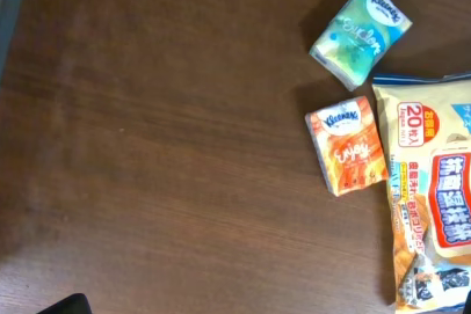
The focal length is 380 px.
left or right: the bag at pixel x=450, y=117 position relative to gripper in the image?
right
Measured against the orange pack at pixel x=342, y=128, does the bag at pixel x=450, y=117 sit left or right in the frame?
right
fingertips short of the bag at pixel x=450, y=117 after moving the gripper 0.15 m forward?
yes
